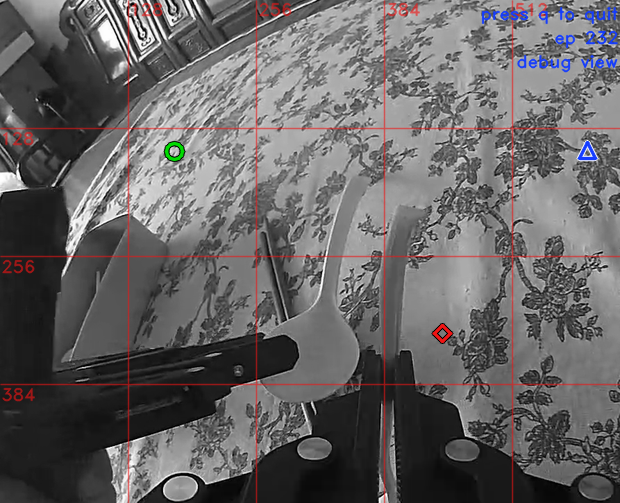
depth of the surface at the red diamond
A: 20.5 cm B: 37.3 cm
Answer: A
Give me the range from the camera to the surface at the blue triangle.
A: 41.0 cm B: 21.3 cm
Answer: B
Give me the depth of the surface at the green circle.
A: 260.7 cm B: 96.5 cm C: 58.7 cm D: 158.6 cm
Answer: C
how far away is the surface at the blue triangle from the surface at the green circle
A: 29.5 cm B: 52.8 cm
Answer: B
